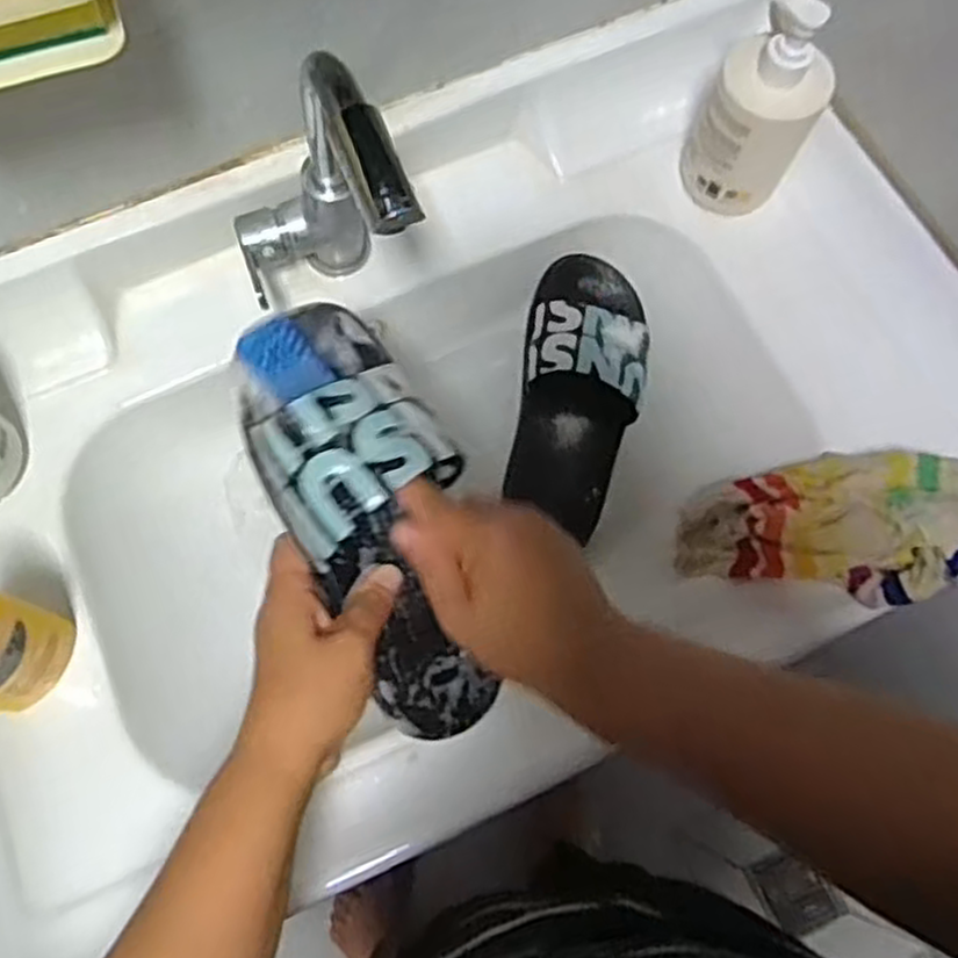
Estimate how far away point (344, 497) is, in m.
0.439
